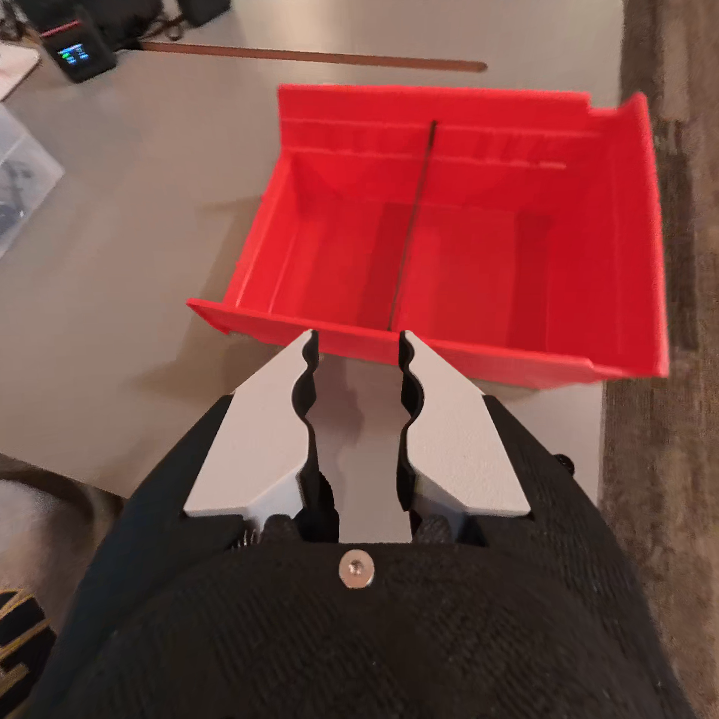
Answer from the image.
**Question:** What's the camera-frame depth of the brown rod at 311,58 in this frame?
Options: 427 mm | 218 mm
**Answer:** 427 mm

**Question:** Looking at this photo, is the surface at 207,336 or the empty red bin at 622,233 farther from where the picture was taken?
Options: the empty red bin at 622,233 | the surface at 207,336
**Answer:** the surface at 207,336

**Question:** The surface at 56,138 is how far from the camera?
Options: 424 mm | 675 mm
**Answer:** 424 mm

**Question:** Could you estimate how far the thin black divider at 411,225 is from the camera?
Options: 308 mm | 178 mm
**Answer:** 308 mm

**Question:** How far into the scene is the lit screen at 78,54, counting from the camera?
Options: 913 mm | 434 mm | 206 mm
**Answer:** 434 mm

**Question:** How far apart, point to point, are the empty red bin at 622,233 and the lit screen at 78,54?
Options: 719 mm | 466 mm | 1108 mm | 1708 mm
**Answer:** 719 mm

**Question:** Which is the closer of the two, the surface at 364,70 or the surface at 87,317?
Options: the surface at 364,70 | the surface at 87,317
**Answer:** the surface at 87,317

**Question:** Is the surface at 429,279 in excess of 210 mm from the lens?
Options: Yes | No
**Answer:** Yes

